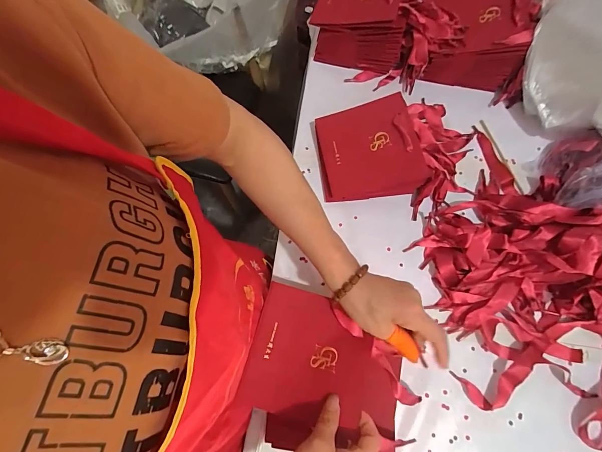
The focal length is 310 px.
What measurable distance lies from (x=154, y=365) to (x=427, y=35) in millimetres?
575

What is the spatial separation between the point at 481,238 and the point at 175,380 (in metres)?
0.411

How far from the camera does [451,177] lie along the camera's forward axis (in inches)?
19.48

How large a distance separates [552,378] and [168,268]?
50.4cm

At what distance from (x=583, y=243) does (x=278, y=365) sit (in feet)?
1.312

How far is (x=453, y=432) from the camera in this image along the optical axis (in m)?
0.397

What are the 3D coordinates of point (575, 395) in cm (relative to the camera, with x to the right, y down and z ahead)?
(35.6, 21.9, 40.8)

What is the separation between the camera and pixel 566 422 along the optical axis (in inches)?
15.76

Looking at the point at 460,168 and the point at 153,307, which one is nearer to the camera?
the point at 153,307

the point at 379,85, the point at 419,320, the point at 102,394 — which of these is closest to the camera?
the point at 102,394

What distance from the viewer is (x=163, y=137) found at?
234 mm

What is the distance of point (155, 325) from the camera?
0.163 m

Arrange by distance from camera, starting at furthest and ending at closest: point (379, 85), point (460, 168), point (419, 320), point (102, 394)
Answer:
point (379, 85) → point (460, 168) → point (419, 320) → point (102, 394)

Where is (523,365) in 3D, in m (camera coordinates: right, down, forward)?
(0.287, 0.179, 0.406)

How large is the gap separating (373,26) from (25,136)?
0.507 metres

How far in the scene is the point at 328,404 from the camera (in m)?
0.327

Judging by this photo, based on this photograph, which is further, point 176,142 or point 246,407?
point 246,407

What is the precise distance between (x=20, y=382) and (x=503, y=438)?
0.496 metres

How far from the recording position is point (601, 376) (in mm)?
414

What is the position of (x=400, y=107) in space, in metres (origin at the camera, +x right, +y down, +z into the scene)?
(0.153, -0.181, 0.482)

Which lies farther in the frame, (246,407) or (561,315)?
(561,315)

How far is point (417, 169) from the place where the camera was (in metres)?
0.463

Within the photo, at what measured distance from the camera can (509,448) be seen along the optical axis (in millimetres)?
392
